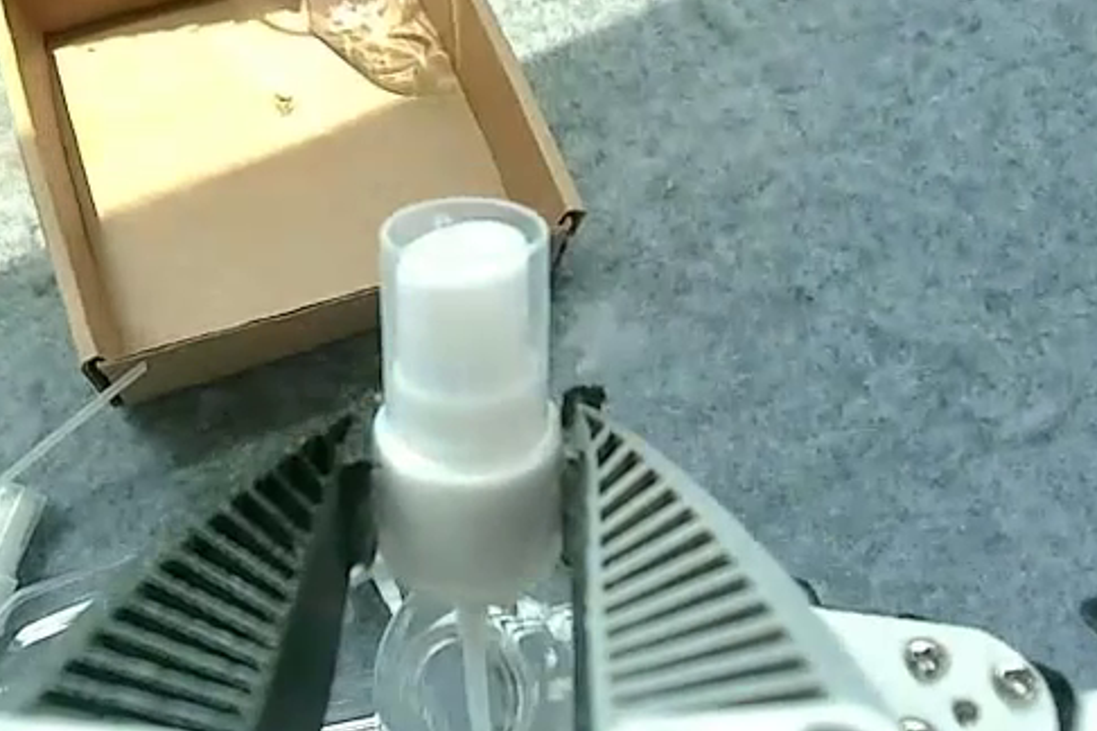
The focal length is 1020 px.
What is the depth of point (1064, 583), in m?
0.311
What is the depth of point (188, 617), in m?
0.096
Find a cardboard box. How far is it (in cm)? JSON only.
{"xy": [215, 163], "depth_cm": 35.3}
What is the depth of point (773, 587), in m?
0.095
